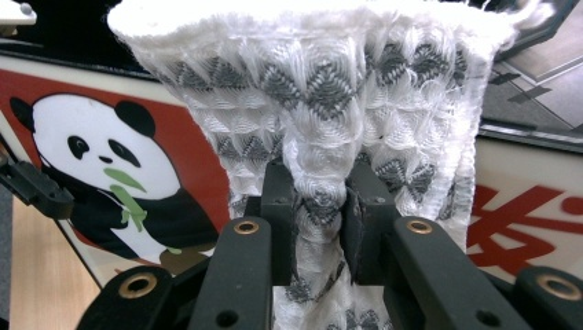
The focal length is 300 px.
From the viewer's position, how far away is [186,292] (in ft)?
0.208

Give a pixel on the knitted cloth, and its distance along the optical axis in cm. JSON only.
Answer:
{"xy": [319, 200], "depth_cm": 8.2}

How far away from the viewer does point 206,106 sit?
0.269 feet

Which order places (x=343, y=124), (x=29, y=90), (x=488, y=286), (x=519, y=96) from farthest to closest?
1. (x=519, y=96)
2. (x=29, y=90)
3. (x=343, y=124)
4. (x=488, y=286)

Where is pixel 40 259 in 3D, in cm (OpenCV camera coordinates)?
(-32.1, 12.1, 38.0)

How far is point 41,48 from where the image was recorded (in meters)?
0.136

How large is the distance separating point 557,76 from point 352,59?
1.932 meters

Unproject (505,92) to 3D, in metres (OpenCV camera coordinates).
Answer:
(1.013, -0.340, 1.399)

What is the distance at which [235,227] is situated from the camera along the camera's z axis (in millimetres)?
69

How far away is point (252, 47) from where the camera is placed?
6.8 centimetres

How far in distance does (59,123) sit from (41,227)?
35.3cm

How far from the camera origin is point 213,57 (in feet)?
0.238

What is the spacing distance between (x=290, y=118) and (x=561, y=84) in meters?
1.899

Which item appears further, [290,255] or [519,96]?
[519,96]

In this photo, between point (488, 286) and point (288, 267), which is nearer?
point (488, 286)

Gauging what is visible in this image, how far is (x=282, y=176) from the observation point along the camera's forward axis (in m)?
0.086

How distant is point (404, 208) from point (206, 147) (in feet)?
0.282

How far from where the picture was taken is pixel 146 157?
149mm
